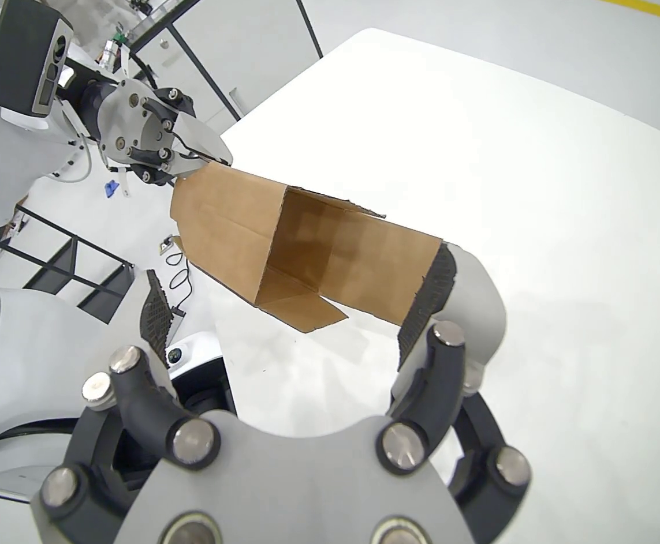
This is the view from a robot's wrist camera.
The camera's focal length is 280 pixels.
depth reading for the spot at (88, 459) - 6.0 centimetres
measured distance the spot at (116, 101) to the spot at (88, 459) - 28.4 centimetres
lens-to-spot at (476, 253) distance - 32.3 centimetres
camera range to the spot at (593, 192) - 29.9 centimetres
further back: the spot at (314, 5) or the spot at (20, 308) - the spot at (314, 5)
